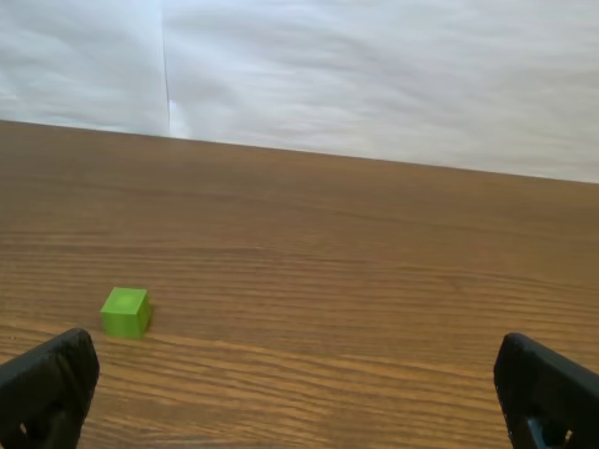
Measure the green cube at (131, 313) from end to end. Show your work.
True size ≈ 3.7 cm
Edges: (100, 311), (151, 315)
Size in the image = √((151 - 100)² + (315 - 311)²) = 51 px
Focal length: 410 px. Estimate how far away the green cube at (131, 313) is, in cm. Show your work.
Distance from the camera = focal length × true size / size in the image = 410 × 3.7 / 51 = 29.7 cm
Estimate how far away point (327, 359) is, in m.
0.307
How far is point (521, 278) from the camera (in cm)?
41.4
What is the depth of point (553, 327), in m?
0.357
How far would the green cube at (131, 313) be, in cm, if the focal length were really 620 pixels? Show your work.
Distance from the camera = focal length × true size / size in the image = 620 × 3.7 / 51 = 45.0 cm
